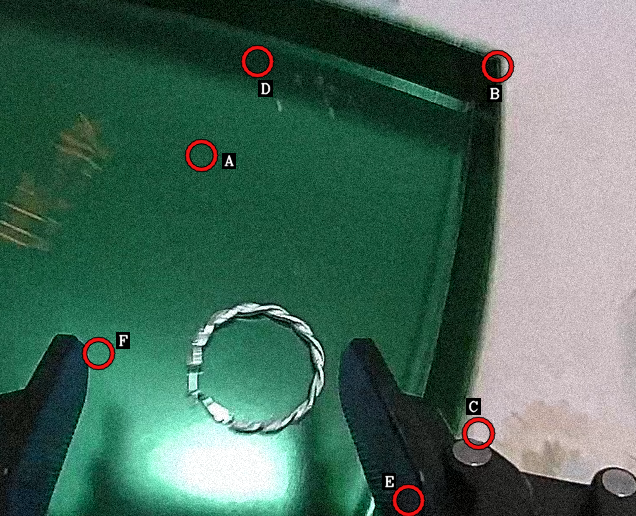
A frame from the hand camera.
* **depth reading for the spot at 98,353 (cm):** 14.9
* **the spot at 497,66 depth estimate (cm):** 20.5
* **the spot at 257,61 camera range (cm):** 22.3
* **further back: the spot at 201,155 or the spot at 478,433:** spot at 201,155
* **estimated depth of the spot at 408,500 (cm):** 7.9
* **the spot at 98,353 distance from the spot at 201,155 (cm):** 8.4
